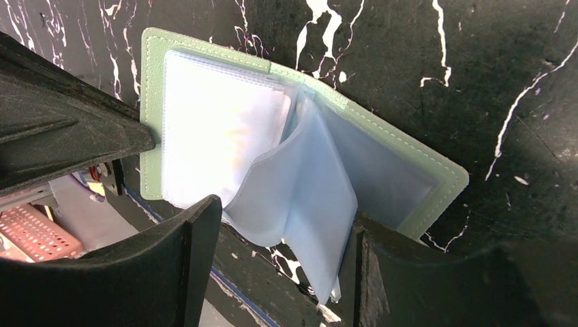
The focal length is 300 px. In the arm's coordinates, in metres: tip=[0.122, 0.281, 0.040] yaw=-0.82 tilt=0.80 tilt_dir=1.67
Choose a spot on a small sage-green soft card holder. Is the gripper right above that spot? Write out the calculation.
Small sage-green soft card holder: pixel (408, 182)
Where the gripper would land: (273, 201)
Gap right in the image ≈ 0.056 m
Gap up in the image ≈ 0.019 m
Image right, in the arm's axes = (cos(yaw), sin(yaw)) = (cos(-0.82), sin(-0.82)) = (0.682, -0.731)
Image up, in the arm's axes = (-sin(yaw), cos(yaw)) = (0.731, 0.682)
Move = gap right × image right + gap up × image up = 0.056 × (0.682, -0.731) + 0.019 × (0.731, 0.682) = (0.052, -0.028) m
New position = tip + move = (0.122, 0.281) + (0.052, -0.028) = (0.174, 0.253) m
Distance to move = √(0.052² + (-0.028)²) = 0.059 m
Lined up (within 0.02 m)? 0.059 ≥ 0.02, so no
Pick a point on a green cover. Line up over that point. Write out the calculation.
Green cover: pixel (161, 41)
Where the gripper would land: (273, 201)
Gap right in the image ≈ -0.046 m
Gap up in the image ≈ 0.075 m
Image right, in the arm's axes = (cos(yaw), sin(yaw)) = (cos(-0.82), sin(-0.82)) = (0.682, -0.731)
Image up, in the arm's axes = (-sin(yaw), cos(yaw)) = (0.731, 0.682)
Move = gap right × image right + gap up × image up = -0.046 × (0.682, -0.731) + 0.075 × (0.731, 0.682) = (0.023, 0.085) m
New position = tip + move = (0.122, 0.281) + (0.023, 0.085) = (0.145, 0.366) m
Distance to move = √(0.023² + 0.085²) = 0.088 m
Already lined up (within 0.02 m)? 0.088 ≥ 0.02, so no
